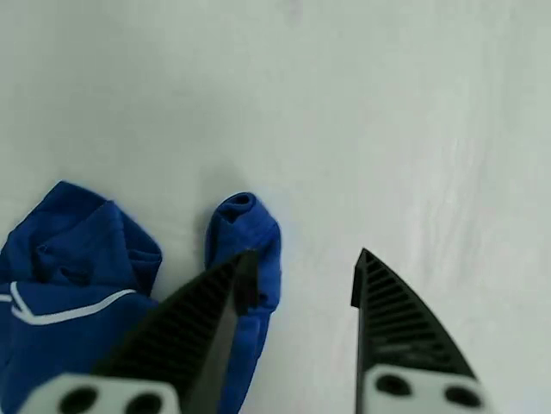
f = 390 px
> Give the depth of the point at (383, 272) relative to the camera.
~0.116 metres
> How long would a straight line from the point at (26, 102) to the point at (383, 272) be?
~0.253 metres
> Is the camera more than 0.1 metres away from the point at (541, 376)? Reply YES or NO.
YES
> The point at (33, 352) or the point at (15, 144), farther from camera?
The point at (15, 144)
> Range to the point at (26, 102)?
~0.253 metres
